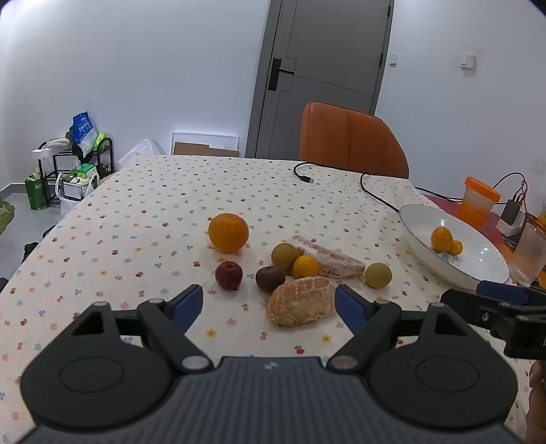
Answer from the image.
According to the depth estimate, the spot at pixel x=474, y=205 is 44.1 cm from the camera.
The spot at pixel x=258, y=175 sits 46.9 cm from the camera.
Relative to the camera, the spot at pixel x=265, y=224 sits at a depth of 32.1 cm.
